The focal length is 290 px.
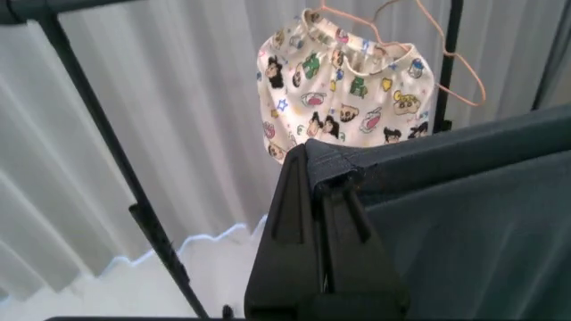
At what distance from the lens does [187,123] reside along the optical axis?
3.829 ft

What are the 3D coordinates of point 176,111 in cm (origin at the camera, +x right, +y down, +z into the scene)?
(-41.7, -19.5, 113.2)

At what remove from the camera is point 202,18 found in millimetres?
981

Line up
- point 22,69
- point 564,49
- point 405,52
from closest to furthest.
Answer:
point 405,52 → point 22,69 → point 564,49

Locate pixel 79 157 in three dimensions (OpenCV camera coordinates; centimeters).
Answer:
(-79.5, -1.7, 112.7)

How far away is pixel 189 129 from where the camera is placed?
1185 millimetres

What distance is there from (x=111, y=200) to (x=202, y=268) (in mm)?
504

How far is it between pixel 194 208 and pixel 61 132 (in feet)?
2.008

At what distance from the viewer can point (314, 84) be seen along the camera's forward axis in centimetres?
58.0

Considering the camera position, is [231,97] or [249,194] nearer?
[231,97]

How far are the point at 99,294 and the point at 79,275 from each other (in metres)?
0.178

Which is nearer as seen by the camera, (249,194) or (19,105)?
(19,105)

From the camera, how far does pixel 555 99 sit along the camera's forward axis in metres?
1.274

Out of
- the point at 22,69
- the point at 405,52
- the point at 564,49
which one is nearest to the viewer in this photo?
the point at 405,52

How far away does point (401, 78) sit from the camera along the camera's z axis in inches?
17.45

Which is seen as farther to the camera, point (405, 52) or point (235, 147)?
point (235, 147)

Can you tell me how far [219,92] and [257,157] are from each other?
35.0cm

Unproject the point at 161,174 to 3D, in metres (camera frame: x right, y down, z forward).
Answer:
(-0.529, 0.055, 1.257)

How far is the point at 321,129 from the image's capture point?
63.0cm

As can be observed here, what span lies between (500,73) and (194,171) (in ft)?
4.994

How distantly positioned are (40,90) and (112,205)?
1.739 ft

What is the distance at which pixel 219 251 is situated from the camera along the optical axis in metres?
1.406

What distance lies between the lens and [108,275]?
54.34 inches
